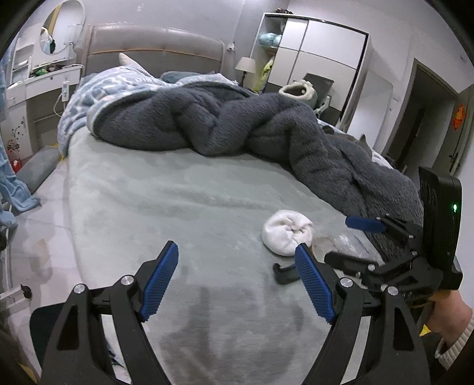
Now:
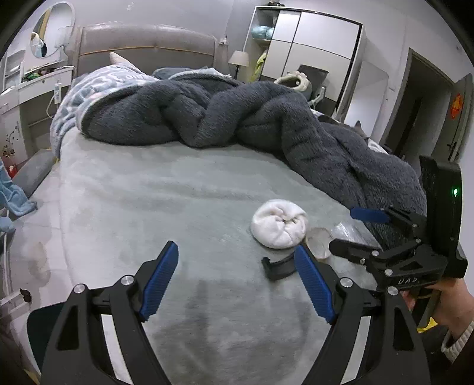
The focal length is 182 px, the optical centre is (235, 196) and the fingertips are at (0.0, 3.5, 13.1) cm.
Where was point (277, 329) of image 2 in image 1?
[282, 332]
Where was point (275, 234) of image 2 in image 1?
[285, 242]
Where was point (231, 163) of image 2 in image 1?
[241, 172]
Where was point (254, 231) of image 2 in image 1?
[265, 239]
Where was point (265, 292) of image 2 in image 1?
[274, 295]
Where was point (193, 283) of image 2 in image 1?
[210, 286]
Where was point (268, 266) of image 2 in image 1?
[278, 271]
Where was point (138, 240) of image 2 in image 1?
[156, 245]
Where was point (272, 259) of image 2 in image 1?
[282, 265]
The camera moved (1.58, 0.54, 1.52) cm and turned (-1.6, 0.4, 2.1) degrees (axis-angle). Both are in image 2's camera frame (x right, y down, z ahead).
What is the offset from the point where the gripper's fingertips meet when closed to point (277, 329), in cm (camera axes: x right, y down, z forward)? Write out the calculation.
Same point in image 1: (282, 332)
Lens distortion: too large to triangulate
Depth by eye: about 12.5 cm
Right of the camera: about 3.7 cm
Down from the camera: about 11.7 cm
Offset = (right, down, depth) - fingertips = (3.7, 11.7, 12.5) - (0.0, 3.5, 13.1) = (3.7, 8.2, -0.6) cm
Between the fingers? no
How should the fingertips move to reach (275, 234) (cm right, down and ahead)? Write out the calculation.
Same point in image 1: (285, 242)
Lens distortion: too large to triangulate
Depth by eye: about 18.7 cm
Right of the camera: about 4.3 cm
Down from the camera: about 4.1 cm
Offset = (right, down, depth) - fingertips = (4.3, 4.1, 18.7) - (0.0, 3.5, 13.1) = (4.3, 0.6, 5.6) cm
Between the fingers? no
